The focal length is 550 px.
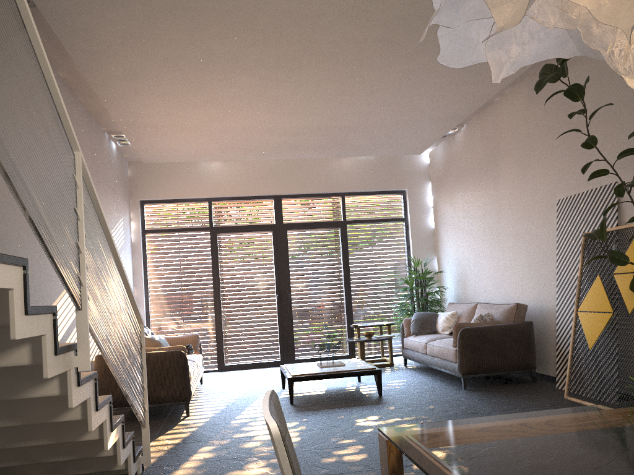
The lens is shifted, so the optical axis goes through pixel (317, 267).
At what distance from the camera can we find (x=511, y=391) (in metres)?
5.85

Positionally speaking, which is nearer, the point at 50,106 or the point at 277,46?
the point at 50,106

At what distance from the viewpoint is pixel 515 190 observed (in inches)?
269

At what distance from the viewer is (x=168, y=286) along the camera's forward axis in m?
9.11

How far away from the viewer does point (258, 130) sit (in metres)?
7.36

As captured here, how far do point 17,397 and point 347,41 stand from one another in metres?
3.97

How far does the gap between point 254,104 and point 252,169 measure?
292 cm

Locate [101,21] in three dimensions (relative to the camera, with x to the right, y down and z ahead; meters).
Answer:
(-1.70, -1.94, 4.32)

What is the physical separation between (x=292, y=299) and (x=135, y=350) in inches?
230

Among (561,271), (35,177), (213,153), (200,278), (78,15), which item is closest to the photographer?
(35,177)

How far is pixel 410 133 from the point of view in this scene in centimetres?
802

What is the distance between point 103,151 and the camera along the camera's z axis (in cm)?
726

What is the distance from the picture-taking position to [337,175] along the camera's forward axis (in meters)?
9.46

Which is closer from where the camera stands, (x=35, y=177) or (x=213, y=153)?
(x=35, y=177)

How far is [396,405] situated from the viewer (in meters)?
5.51

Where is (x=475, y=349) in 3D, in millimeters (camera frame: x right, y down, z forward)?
(1765, 914, 6094)

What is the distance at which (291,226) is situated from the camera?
939 centimetres

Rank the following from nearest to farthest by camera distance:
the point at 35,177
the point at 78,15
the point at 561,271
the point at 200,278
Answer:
the point at 35,177, the point at 78,15, the point at 561,271, the point at 200,278

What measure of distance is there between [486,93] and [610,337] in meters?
3.22

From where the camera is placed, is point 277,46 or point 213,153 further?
point 213,153

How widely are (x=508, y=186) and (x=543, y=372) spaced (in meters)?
2.34

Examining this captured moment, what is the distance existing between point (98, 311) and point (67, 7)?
8.75 ft

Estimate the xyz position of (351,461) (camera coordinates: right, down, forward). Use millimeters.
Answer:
(238, 1339, 3790)
